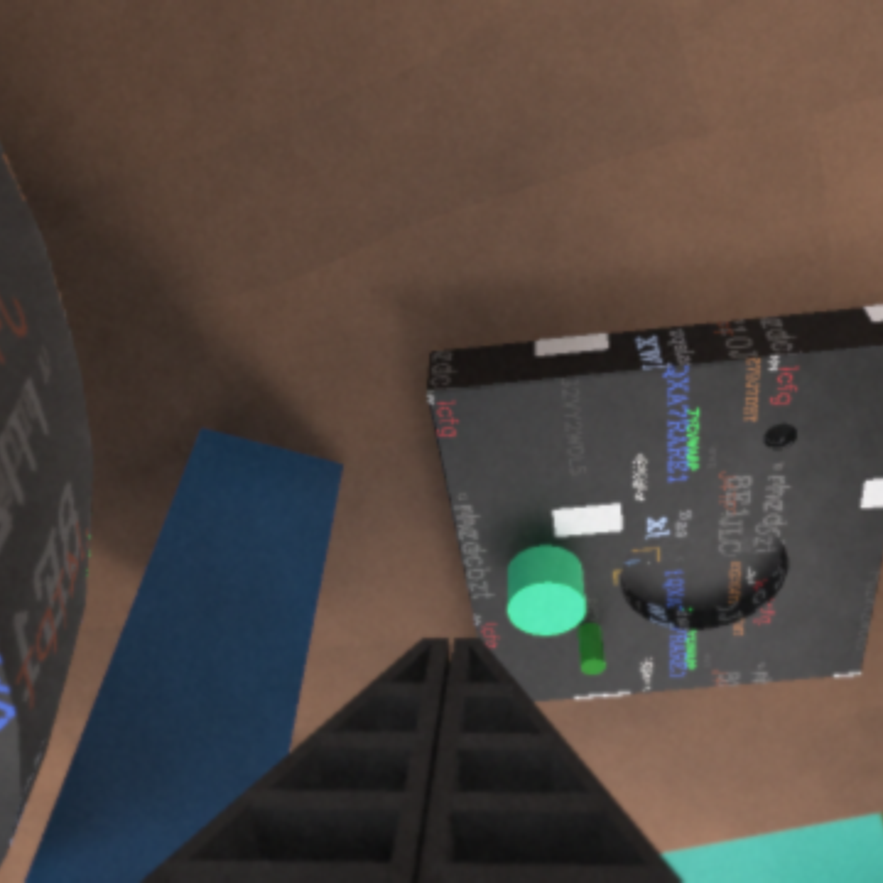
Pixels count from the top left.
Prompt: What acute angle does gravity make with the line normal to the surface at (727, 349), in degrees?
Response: 89°.

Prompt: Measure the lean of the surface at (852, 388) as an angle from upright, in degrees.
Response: 90°.

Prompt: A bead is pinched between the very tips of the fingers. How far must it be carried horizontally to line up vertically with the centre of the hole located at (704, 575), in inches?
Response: 3.0in.

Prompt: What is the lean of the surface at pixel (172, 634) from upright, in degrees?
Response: 0°.

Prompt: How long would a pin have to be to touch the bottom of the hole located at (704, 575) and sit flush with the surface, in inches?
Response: 0.2in.

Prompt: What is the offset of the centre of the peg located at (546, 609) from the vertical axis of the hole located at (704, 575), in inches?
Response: 1.4in.

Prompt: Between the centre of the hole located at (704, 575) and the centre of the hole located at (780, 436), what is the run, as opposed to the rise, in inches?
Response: 1.6in.

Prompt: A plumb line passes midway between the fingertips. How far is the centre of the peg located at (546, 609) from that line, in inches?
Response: 2.2in.

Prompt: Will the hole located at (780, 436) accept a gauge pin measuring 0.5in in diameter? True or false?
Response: False.

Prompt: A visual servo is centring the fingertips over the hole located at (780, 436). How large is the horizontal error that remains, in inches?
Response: 2.5in.

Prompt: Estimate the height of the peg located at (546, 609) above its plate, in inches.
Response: 0.4in.

